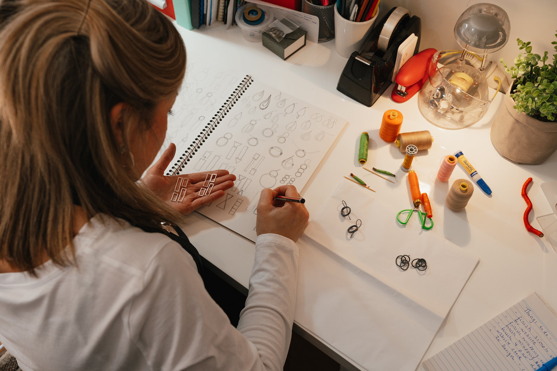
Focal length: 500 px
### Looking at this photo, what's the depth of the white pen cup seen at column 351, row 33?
About 99.9 centimeters

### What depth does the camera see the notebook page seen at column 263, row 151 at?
About 92.6 centimeters

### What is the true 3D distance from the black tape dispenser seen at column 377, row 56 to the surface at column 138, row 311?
About 64.6 centimeters

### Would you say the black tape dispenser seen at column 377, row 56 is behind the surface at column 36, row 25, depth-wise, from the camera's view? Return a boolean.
True

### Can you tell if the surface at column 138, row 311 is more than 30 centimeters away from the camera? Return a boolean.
True

